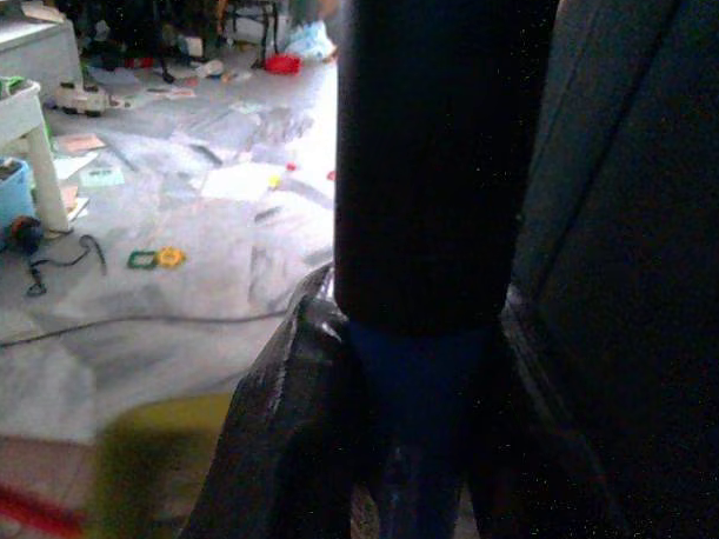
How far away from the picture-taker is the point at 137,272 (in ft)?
4.106

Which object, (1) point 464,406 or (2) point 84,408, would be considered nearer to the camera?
(1) point 464,406

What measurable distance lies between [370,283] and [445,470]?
3.4 cm

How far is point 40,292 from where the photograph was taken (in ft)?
3.756

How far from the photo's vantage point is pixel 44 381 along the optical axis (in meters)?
0.959

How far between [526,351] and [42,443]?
3.427ft

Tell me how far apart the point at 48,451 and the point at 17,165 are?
0.803 metres

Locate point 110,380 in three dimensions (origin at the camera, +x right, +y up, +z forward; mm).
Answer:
(-509, -226, 981)

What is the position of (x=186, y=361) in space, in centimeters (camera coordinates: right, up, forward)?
(-37.6, -20.0, 104.4)

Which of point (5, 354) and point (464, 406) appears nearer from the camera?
point (464, 406)

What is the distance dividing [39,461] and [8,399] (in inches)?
6.23

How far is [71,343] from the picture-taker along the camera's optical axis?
3.417ft

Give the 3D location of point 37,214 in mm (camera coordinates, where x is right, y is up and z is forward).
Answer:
(-876, 149, 1297)

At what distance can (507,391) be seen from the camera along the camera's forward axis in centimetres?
6.3

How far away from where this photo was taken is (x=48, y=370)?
982mm

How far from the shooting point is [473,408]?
0.071 m

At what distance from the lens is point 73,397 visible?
0.943m

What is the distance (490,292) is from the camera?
0.063m

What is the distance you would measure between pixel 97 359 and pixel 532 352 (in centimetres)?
112.9
